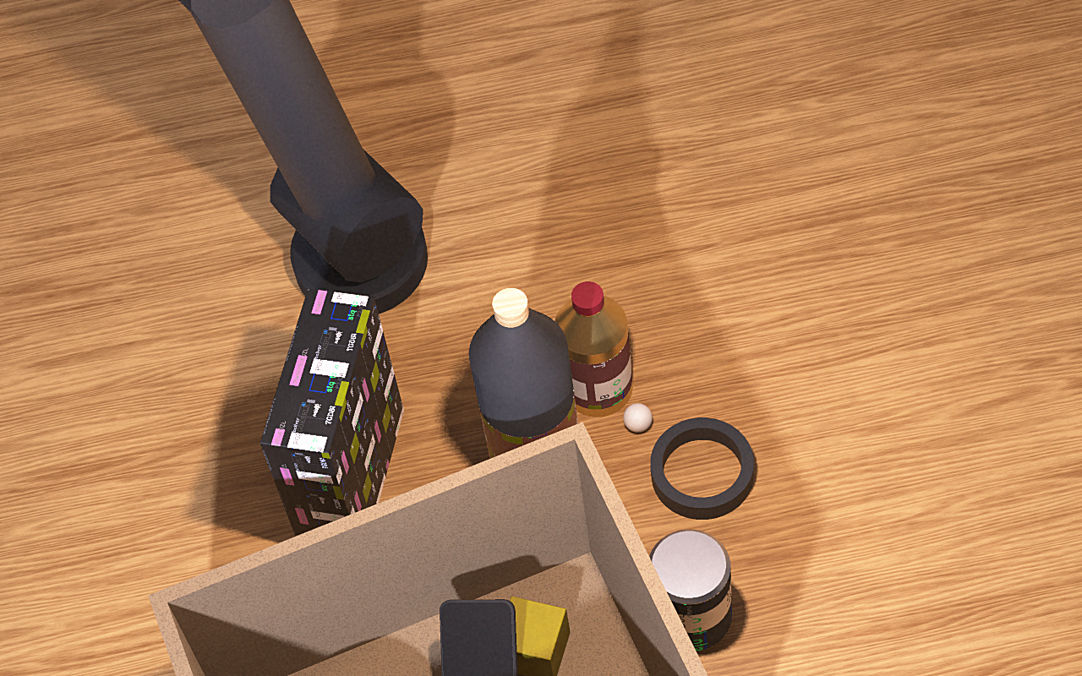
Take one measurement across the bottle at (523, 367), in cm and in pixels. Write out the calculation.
Actual span ≈ 8.5 cm
Endpoints: (473, 378), (569, 358)
Span in pixels = sqrt((569 - 473)^2 + (378 - 358)^2) = 98 px
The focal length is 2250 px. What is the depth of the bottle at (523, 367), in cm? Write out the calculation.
Distance from the camera = focal length * actual span / span in pixels = 2250 * 8.5 / 98 = 195.2 cm
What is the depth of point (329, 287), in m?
2.281
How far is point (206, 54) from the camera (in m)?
2.504
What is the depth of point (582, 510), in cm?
206.2
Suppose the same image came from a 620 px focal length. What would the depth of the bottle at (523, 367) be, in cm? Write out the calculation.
Distance from the camera = focal length * actual span / span in pixels = 620 * 8.5 / 98 = 53.8 cm
